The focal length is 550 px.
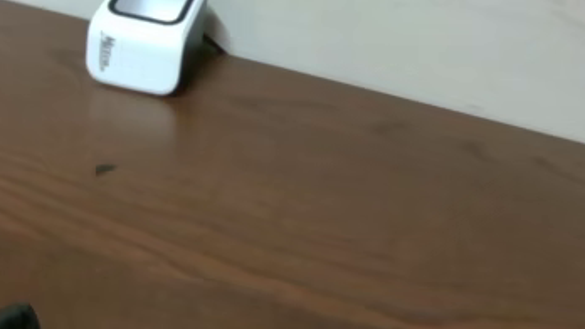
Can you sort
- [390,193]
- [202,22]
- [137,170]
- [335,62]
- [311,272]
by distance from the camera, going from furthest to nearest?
[335,62] → [202,22] → [390,193] → [137,170] → [311,272]

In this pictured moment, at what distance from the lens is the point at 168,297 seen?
1.034 ft

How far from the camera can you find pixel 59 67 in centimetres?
52.4

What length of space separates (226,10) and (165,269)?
0.35m

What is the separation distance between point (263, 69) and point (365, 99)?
11.9cm

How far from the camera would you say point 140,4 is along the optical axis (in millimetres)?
508

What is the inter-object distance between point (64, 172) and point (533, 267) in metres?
0.35

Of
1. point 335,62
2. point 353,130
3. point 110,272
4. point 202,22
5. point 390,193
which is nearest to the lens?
point 110,272

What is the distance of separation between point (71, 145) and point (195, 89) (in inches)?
5.90

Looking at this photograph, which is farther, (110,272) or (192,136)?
(192,136)

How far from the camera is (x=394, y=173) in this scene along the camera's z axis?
473 mm

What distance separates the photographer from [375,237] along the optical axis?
39.4 cm

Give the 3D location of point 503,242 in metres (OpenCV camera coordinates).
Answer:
(0.162, 0.060, 0.416)

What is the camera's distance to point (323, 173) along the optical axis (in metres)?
0.45

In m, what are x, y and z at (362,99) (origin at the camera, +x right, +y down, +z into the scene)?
(0.076, -0.070, 0.588)

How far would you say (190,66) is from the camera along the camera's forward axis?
580 millimetres

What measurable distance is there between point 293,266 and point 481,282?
0.13 m

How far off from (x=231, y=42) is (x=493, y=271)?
0.38 m

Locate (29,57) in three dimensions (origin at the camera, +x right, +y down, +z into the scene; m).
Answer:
(-0.254, -0.104, 0.530)

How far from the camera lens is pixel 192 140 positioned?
0.46 metres

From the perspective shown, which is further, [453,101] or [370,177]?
[453,101]

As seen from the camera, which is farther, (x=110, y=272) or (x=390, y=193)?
(x=390, y=193)

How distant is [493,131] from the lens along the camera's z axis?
1.900 ft
